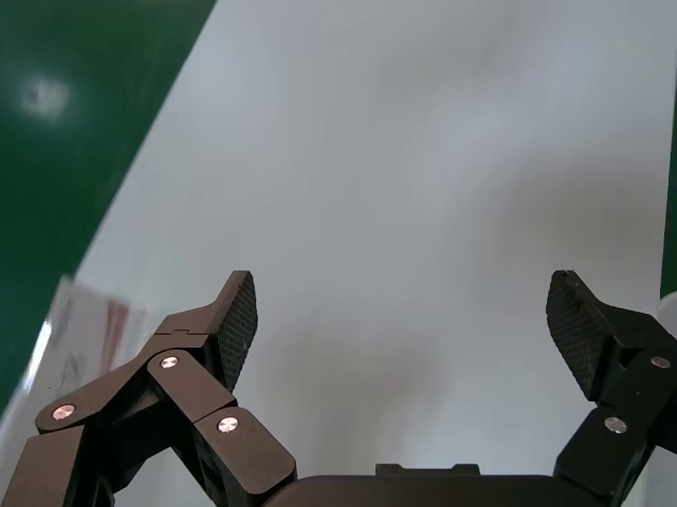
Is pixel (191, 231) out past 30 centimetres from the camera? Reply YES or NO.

YES.

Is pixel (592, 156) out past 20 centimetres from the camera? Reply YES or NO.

YES.

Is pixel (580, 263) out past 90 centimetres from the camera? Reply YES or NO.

NO.

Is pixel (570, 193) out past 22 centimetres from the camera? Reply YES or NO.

YES.

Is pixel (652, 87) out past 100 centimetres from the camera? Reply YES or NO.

NO.

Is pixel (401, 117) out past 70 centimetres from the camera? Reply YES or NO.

NO.

